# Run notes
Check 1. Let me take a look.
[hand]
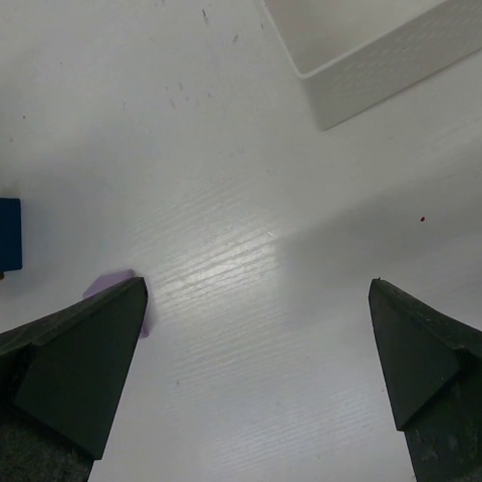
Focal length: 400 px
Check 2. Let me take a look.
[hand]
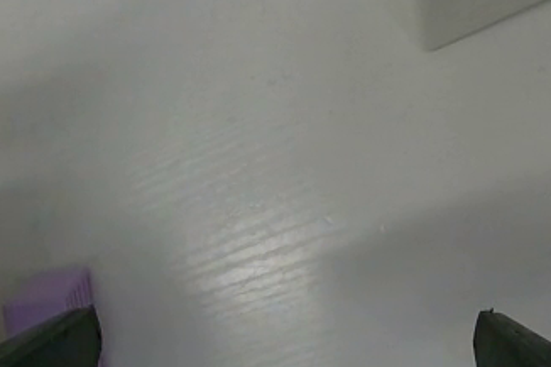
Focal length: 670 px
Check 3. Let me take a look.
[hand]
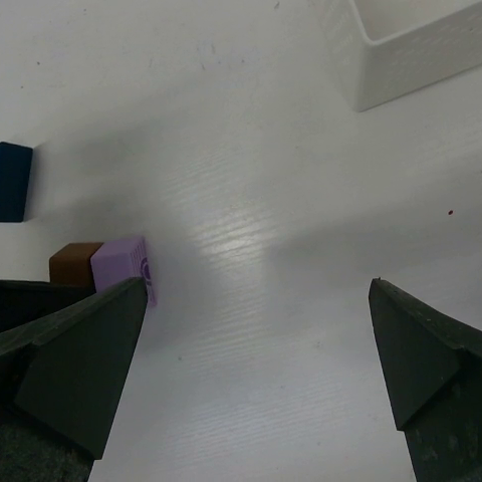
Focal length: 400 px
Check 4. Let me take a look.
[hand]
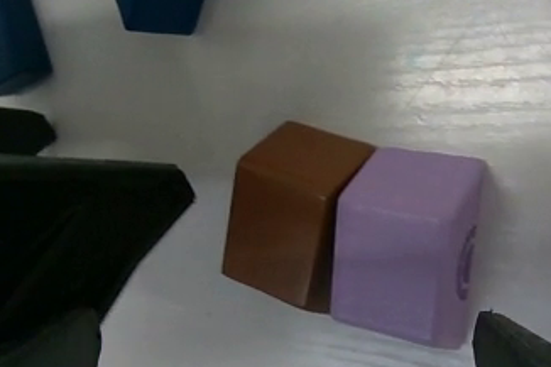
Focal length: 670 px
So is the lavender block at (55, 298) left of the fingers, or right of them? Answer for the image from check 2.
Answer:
The answer is left.
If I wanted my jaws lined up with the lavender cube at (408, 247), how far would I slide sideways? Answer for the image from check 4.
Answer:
It's 2.9 centimetres to the right.
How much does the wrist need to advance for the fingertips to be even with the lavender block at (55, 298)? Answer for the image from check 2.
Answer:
The lavender block at (55, 298): 7.4 centimetres.
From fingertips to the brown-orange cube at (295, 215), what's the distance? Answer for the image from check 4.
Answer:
The gap is 3.5 centimetres.
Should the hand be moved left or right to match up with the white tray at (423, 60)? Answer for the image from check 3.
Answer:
Right, that's it.
